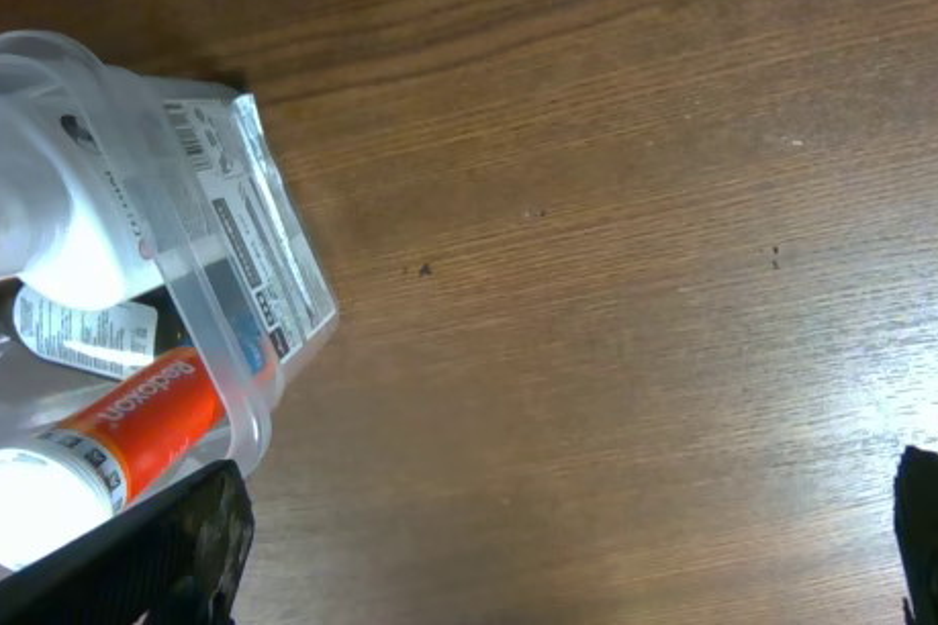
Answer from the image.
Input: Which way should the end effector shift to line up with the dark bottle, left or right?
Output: To bring the tool in line with the dark bottle, nudge it left.
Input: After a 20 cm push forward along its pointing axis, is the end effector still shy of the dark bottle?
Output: No.
